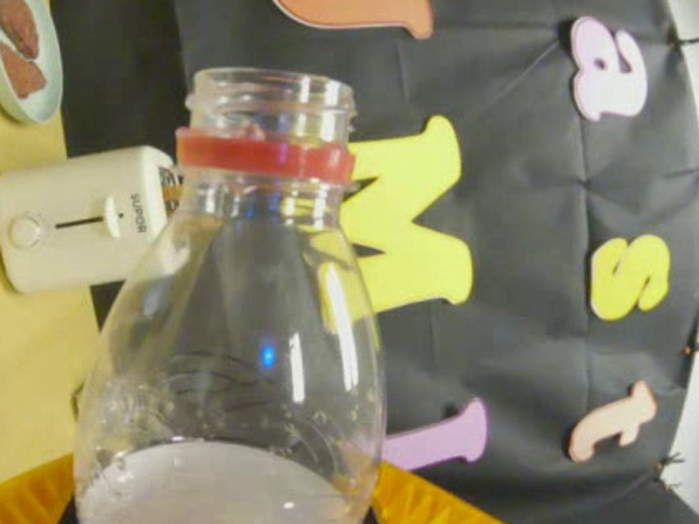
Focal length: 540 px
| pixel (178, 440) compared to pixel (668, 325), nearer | Pixel (178, 440). |
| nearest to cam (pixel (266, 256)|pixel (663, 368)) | Pixel (266, 256). |
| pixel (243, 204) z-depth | 9.5 centimeters. |
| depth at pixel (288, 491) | 9.1 centimeters. |
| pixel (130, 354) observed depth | 9.1 centimeters. |
